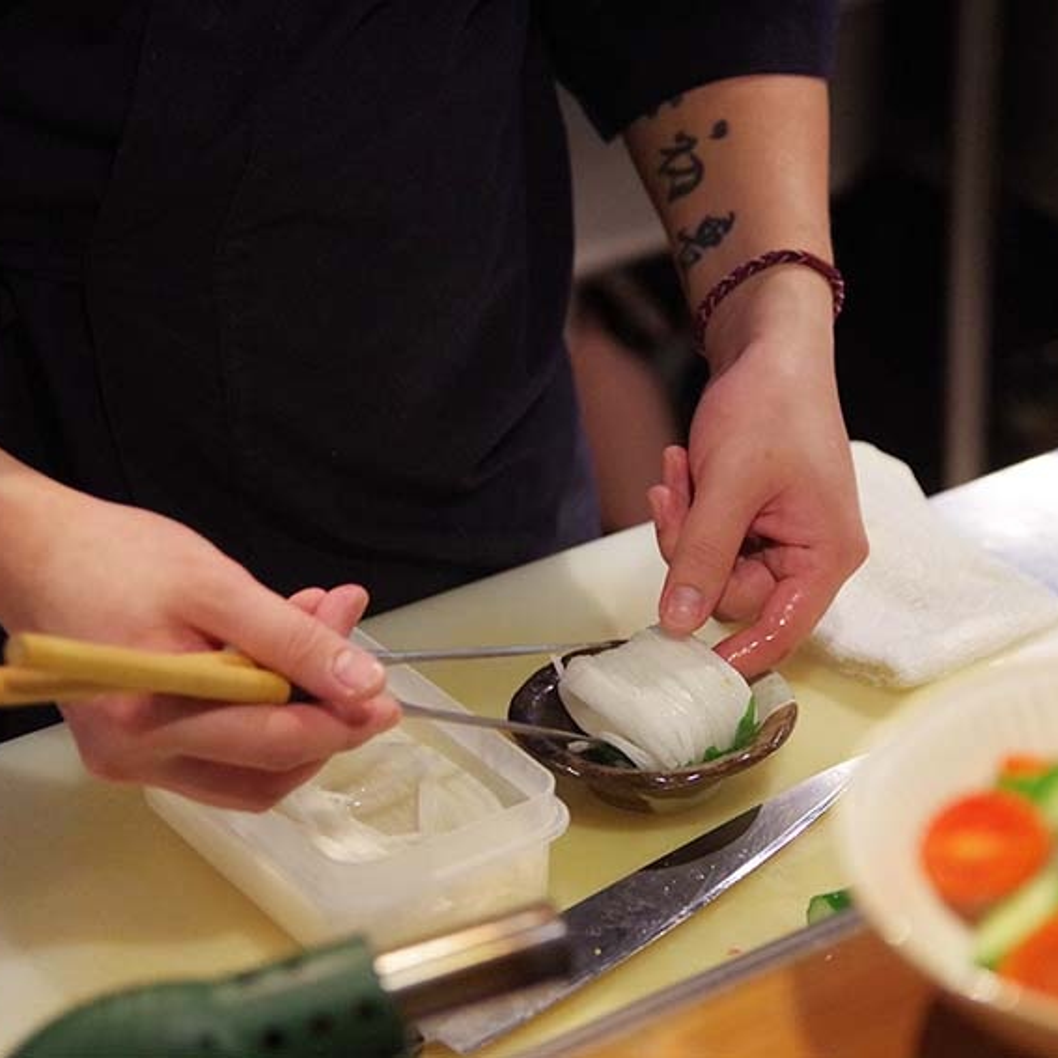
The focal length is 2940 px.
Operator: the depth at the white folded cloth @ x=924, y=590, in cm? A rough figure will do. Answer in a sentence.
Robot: The distance from the camera to the white folded cloth @ x=924, y=590 is 142 centimetres.
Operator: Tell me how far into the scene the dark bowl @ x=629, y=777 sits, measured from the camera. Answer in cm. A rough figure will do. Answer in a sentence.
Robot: The camera is separated from the dark bowl @ x=629, y=777 by 127 centimetres.
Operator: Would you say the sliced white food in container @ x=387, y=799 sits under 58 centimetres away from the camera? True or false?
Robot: false
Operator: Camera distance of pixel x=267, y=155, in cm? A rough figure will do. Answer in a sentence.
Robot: The estimated depth of pixel x=267, y=155 from the camera is 137 centimetres.
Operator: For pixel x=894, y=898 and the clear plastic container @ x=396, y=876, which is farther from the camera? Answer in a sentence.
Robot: Looking at pixel x=894, y=898 and the clear plastic container @ x=396, y=876, the one further back is the clear plastic container @ x=396, y=876.
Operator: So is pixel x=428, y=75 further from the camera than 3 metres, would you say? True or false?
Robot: false
